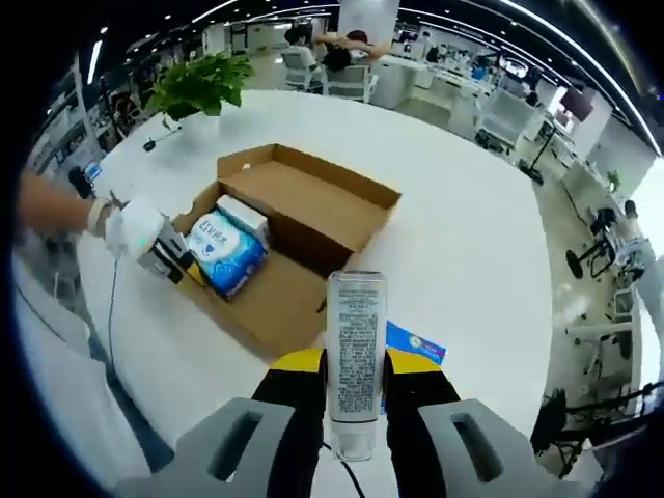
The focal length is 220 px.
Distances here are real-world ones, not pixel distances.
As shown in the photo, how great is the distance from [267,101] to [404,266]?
0.939 meters

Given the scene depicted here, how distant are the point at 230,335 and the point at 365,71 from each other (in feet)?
7.532

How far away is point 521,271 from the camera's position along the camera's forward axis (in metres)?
0.378

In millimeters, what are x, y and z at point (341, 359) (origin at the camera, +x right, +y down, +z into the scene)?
(-2, 51, 96)

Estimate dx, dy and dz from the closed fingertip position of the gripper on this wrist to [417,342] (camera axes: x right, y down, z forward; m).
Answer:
(0.072, 0.051, 0.107)

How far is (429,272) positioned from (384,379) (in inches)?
11.57

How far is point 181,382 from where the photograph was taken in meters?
0.226

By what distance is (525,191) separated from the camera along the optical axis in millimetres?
563

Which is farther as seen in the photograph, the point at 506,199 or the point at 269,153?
the point at 506,199

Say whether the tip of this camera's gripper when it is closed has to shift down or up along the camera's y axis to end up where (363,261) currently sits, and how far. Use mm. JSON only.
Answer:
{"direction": "up", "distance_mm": 40}

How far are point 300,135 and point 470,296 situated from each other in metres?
0.607

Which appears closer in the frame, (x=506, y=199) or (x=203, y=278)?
(x=203, y=278)

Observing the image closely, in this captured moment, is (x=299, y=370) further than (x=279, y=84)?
No

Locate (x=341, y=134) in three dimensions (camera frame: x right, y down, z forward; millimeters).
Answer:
(-15, -358, 593)

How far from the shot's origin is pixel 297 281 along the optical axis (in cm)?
33.6

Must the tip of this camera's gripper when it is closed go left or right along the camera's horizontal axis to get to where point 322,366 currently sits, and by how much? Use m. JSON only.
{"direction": "left", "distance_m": 0.022}

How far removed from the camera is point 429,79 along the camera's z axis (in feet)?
10.527

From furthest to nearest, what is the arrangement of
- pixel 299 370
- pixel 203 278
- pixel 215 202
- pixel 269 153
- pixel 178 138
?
pixel 178 138 → pixel 269 153 → pixel 215 202 → pixel 203 278 → pixel 299 370

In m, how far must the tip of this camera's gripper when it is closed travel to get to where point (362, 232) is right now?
0.195

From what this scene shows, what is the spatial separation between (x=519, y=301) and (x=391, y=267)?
0.288m

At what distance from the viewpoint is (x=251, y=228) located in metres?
0.310

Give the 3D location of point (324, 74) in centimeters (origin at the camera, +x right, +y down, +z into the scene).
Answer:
(-22.9, -180.6, 166.1)

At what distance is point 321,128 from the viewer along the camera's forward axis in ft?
2.011

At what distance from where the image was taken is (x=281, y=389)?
0.067 meters

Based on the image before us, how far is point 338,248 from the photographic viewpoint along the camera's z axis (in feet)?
0.920

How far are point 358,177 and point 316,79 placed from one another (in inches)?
98.16

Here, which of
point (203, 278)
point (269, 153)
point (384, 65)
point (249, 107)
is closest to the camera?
point (203, 278)
